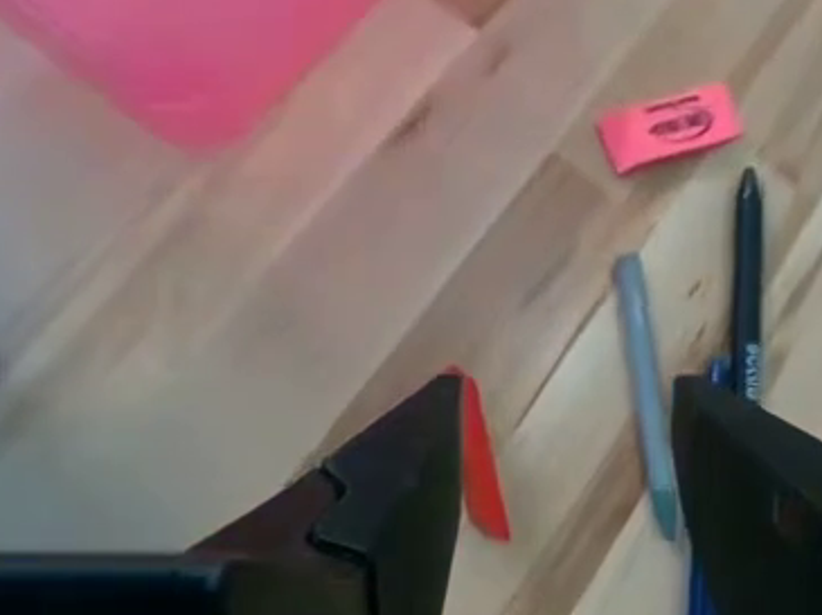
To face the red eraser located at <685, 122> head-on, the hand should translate 2 in right and 1 in up.
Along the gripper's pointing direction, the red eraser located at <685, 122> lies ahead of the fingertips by 6 in.
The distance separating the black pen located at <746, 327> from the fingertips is 6 in.
